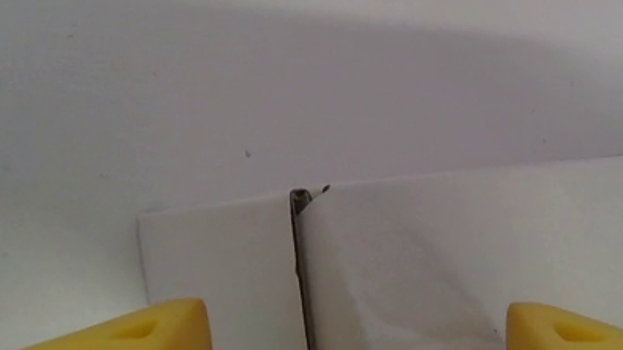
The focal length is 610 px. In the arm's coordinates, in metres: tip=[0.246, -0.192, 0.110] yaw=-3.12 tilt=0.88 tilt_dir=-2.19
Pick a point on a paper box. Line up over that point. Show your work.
Paper box: pixel (485, 277)
Where the gripper would land: (366, 332)
Error right in the picture: about 0.020 m
Error up in the picture: about 0.008 m
Picture right, in the arm's axes = (cos(yaw), sin(yaw)) = (cos(-3.12), sin(-3.12)) = (-1.000, -0.022)
Picture up, in the arm's axes = (-sin(yaw), cos(yaw)) = (0.022, -1.000)
Move = error right * picture right + error up * picture up = 0.020 * (-1.000, -0.022) + 0.008 * (0.022, -1.000) = (-0.020, -0.008) m
Target = tip + move = (0.246, -0.192) + (-0.020, -0.008) = (0.226, -0.200) m
Length of the move = sqrt((-0.020)^2 + (-0.008)^2) = 0.022 m
Lined up to begin with (within 0.02 m)? 0.022 >= 0.02, so no
